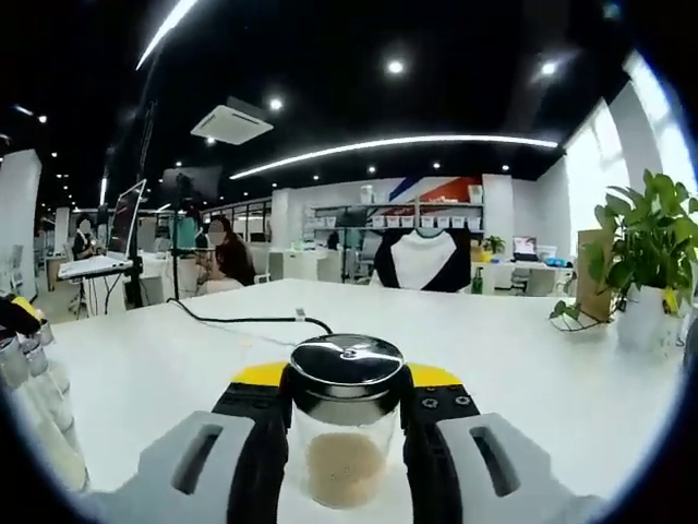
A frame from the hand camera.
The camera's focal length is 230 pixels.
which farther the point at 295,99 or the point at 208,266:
the point at 295,99
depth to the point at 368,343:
0.1 meters
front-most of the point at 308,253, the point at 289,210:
the point at 308,253
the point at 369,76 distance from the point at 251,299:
2.8 meters
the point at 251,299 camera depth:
0.6 meters
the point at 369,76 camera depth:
2.1 meters
